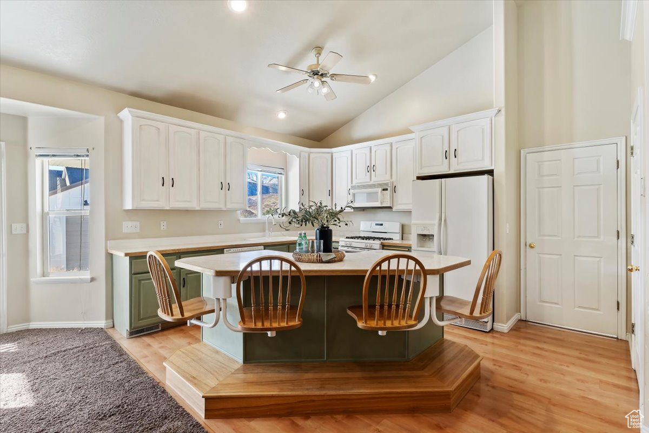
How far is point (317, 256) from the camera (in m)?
2.34
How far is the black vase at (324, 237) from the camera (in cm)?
247.7
